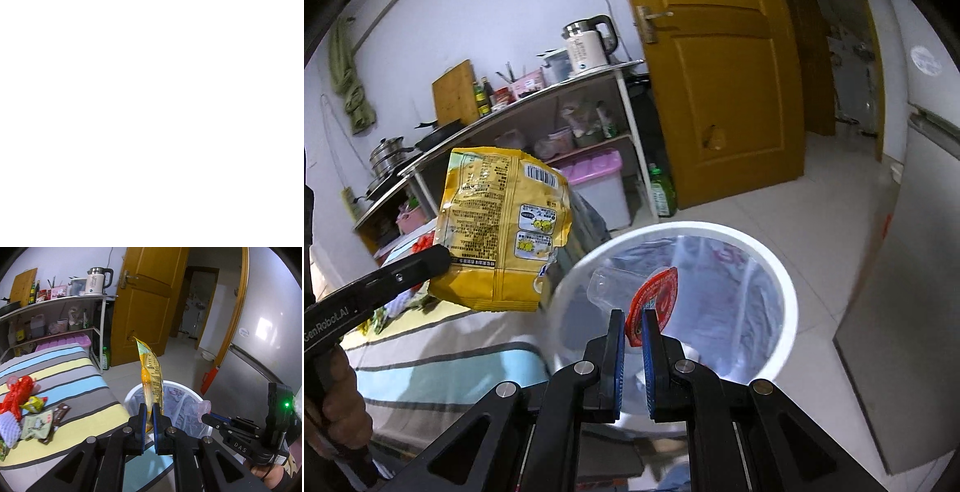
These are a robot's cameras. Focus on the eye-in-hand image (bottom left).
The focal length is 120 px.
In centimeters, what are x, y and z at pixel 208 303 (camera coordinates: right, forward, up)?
(170.6, 279.6, 199.6)

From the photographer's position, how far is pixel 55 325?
75.9 centimetres

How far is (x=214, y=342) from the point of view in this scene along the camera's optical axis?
210.6 cm

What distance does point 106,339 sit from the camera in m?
1.08

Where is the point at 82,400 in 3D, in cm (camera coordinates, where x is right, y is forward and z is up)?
(-13.6, 19.6, -5.9)

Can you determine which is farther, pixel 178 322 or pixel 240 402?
pixel 178 322

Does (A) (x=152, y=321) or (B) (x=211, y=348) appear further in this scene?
(B) (x=211, y=348)

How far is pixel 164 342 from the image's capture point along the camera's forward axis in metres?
1.57

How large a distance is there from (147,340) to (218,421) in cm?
128.2

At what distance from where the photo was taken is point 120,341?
1.12 m

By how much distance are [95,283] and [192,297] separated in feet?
9.61

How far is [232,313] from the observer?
1.64 m

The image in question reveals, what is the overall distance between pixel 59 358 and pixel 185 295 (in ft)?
9.82

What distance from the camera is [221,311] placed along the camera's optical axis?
1.77 m

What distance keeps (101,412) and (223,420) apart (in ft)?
0.70

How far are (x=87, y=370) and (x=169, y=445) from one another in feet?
0.94

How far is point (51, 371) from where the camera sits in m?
0.23

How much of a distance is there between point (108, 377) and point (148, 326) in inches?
27.44

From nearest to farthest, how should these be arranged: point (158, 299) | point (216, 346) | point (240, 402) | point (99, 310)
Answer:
point (240, 402) < point (99, 310) < point (158, 299) < point (216, 346)

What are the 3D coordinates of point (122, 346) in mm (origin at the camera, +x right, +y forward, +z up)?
(-295, 1166, 235)

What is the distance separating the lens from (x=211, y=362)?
6.634 feet

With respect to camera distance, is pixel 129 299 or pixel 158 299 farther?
pixel 158 299

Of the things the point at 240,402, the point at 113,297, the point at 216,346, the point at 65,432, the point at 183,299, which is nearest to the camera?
the point at 65,432
